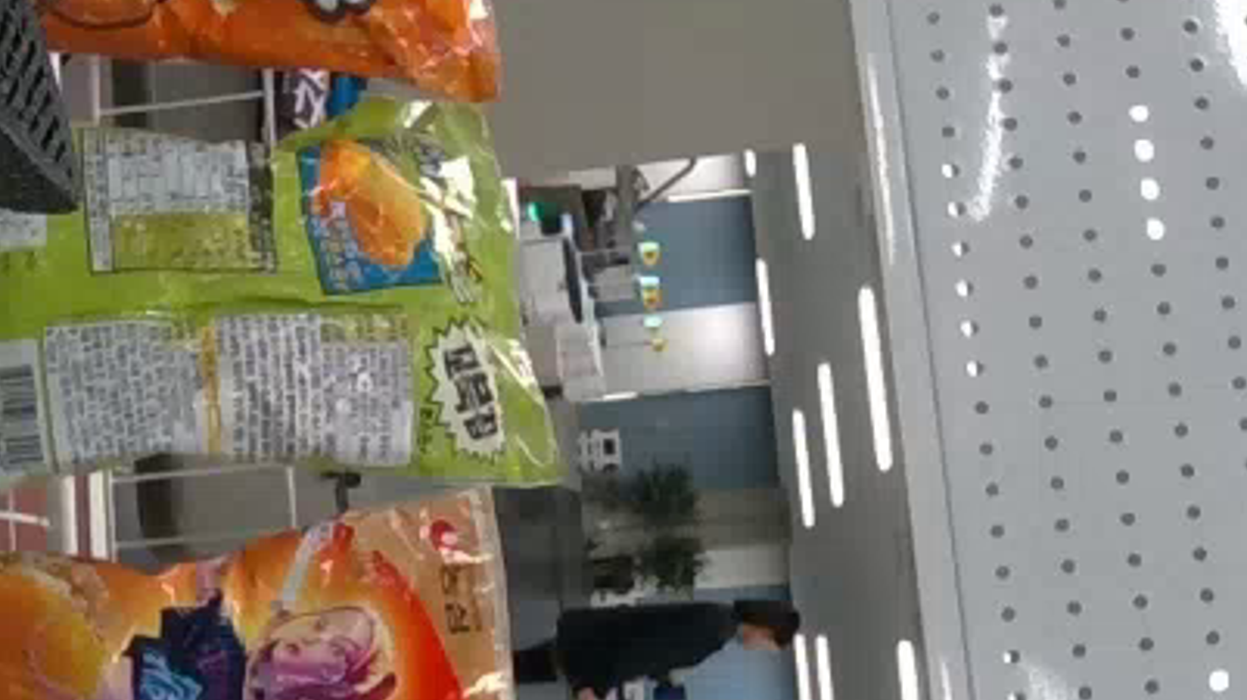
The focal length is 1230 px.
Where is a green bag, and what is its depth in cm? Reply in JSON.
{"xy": [306, 300], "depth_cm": 44.3}
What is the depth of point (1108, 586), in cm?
46.2
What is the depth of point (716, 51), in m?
1.892
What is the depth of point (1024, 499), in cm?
46.8
